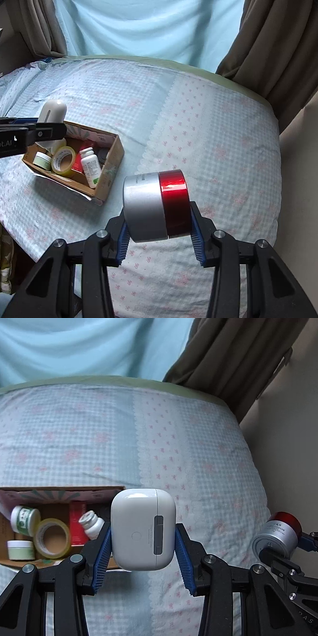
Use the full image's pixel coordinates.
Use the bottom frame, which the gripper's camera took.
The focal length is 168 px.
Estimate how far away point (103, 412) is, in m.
0.538
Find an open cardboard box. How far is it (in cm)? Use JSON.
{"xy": [56, 491], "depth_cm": 33.1}
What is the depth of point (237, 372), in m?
0.617
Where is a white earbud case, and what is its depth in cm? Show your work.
Location: (143, 529)
Endpoints: (111, 529), (175, 529)
Size in pixels = 175 - 111 = 64 px
True size: about 4.1 cm
Depth = focal length * true size / size in pixels = 168 * 4.1 / 64 = 10.8 cm
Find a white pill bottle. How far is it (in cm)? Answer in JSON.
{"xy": [92, 524], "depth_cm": 33.1}
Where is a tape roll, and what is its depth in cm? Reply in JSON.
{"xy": [53, 538], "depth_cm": 36.4}
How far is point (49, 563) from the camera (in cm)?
28.8
